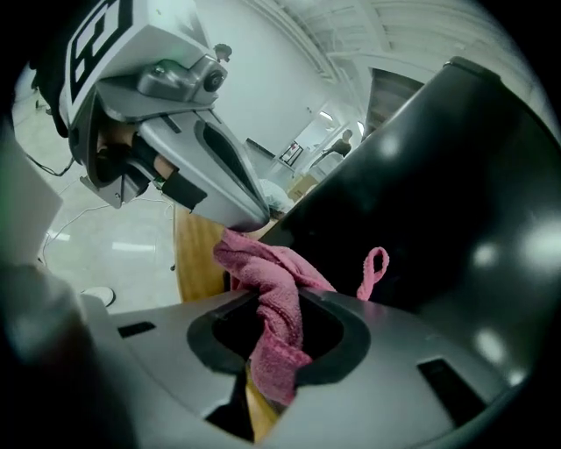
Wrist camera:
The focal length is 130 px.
whats closer to the camera pixel column 287, row 134 or pixel column 252, row 253
Answer: Pixel column 252, row 253
If I'm looking through this camera, how far away is pixel column 311, row 181, in centimetres?
Answer: 193.3 cm
What depth would a depth sensor at the camera report for pixel column 273, row 207, in centimetres?
Answer: 52.7 cm
how far pixel column 269, row 291 from pixel column 170, row 302
In centimetres, please.
Answer: 109.9 cm
Report the point-to-point distance between pixel column 287, row 134 and pixel column 311, row 181. In centimetres, please.
Answer: 200.1 cm
